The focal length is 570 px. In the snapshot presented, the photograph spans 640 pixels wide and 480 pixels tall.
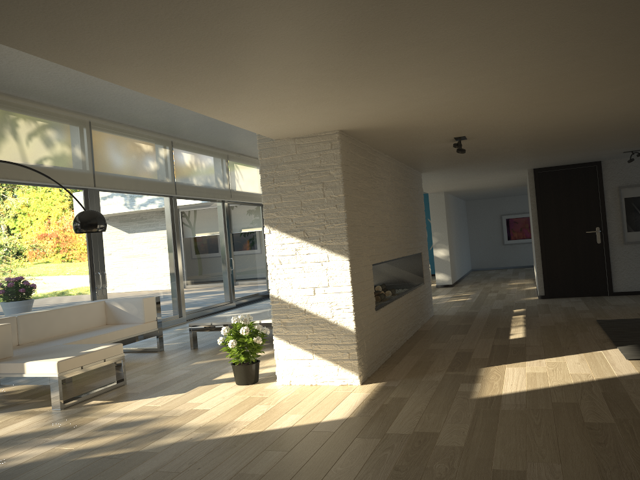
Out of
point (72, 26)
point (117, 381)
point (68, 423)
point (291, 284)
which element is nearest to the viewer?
point (72, 26)

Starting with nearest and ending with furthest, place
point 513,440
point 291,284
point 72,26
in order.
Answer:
point 72,26 < point 513,440 < point 291,284

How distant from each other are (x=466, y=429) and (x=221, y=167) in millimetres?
8479

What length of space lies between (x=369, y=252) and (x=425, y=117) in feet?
4.23

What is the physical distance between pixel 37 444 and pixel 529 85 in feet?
12.4

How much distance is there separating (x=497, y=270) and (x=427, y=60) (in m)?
13.5

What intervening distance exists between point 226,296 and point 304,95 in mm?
8101

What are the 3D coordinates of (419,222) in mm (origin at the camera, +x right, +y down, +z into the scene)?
(1293, -223, 7444)

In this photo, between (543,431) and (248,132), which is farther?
(248,132)

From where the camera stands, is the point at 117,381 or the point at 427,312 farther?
the point at 427,312

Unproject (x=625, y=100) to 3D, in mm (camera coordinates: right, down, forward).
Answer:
(2235, -1018, 4206)

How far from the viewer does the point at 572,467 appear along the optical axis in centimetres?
260

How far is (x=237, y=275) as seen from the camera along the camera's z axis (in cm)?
1162

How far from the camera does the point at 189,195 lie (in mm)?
9747

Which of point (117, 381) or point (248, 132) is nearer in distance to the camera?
point (117, 381)

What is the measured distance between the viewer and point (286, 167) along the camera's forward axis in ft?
14.9

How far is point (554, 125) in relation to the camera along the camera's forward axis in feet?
16.4

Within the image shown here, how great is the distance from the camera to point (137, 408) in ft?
14.0

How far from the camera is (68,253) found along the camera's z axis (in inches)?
282

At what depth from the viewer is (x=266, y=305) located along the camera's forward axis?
11084 mm

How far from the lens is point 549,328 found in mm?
6114

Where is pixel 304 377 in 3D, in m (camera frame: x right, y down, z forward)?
(-0.12, 1.08, 4.53)

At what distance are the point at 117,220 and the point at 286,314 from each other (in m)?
4.43
